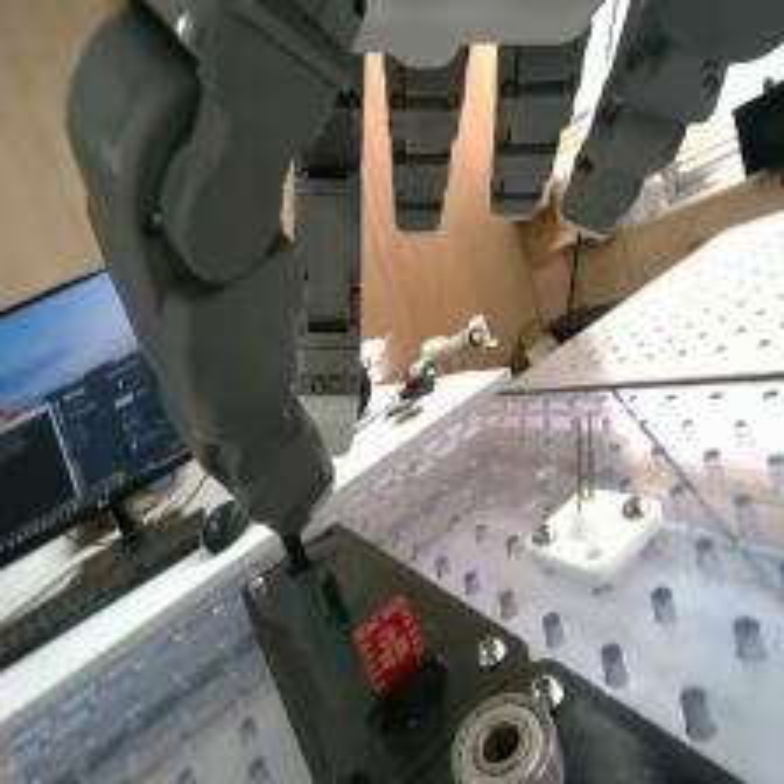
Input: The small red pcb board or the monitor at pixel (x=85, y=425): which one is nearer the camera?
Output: The small red pcb board.
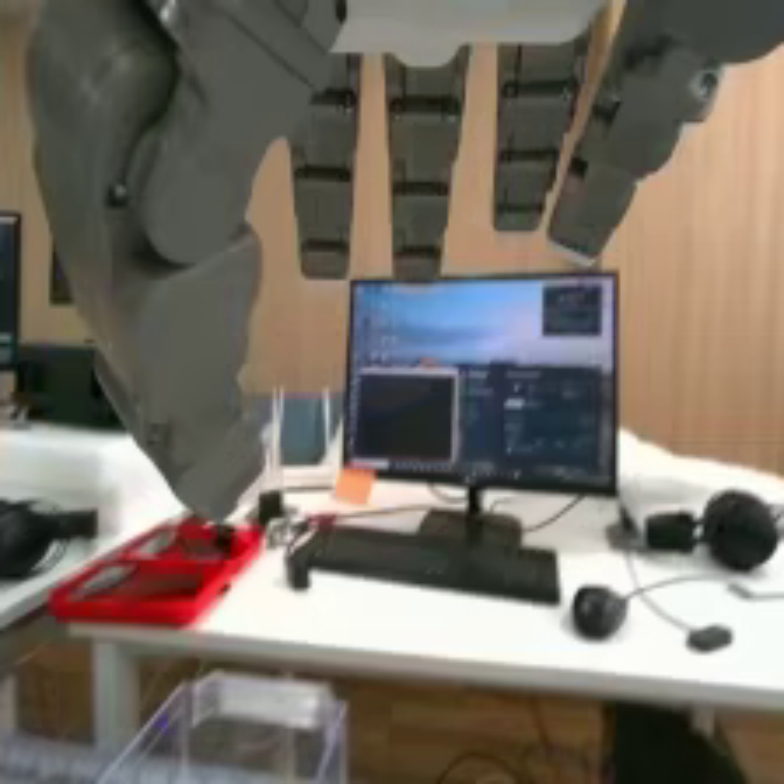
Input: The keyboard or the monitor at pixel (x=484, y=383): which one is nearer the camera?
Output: The keyboard.
